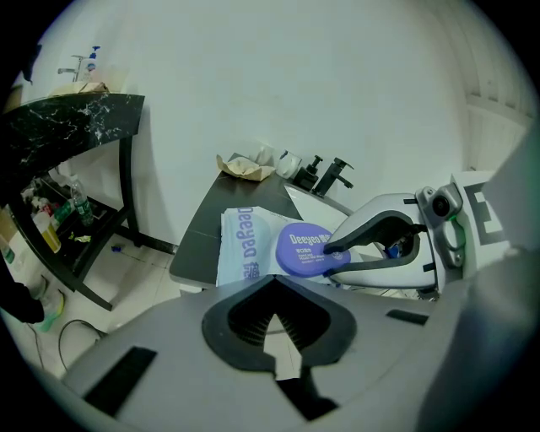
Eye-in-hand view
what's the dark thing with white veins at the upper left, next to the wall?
it's a black marble-look countertop on dark legs.
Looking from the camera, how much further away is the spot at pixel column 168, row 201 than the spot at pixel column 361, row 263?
42 centimeters
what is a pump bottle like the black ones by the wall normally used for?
it's used for dispensing liquids like soap or lotion.
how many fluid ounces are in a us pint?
16 fluid ounces
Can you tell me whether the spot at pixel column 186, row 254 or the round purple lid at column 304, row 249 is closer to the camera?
The spot at pixel column 186, row 254
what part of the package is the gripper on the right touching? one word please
lid
